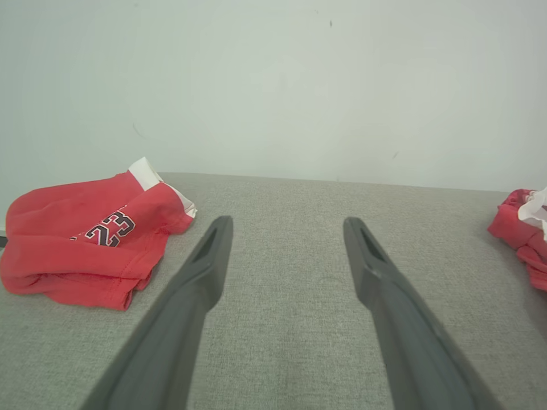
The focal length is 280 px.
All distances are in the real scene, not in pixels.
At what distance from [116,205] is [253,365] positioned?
0.226m

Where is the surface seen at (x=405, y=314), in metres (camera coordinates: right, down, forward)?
(0.034, 0.028, 0.067)

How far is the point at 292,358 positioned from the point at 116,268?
159mm

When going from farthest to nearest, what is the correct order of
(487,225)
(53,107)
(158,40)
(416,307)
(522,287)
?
1. (53,107)
2. (158,40)
3. (487,225)
4. (522,287)
5. (416,307)

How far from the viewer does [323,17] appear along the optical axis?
0.509 m

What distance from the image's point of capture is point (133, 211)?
0.843 feet

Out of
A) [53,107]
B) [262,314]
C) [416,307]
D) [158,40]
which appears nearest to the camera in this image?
[416,307]

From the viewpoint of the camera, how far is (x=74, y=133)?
61.2 centimetres

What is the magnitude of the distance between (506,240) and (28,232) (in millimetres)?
489

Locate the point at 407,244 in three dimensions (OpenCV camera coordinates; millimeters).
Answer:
(149, 44, 299)

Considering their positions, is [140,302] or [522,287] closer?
[140,302]

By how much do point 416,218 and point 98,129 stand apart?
66.0 cm

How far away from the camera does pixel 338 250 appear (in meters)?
0.284

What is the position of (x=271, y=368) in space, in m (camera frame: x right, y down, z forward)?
(-0.002, 0.114, 0.183)

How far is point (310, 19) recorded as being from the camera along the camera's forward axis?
20.12 inches

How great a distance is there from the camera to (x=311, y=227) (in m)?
0.319

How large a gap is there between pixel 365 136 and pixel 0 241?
0.997m

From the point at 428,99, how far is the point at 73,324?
2.225 ft

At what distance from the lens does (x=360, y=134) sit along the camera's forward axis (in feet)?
1.969

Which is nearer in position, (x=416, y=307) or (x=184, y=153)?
(x=416, y=307)

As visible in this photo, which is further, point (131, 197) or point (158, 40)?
point (158, 40)

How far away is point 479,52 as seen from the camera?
521 millimetres

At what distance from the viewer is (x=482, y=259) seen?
280mm
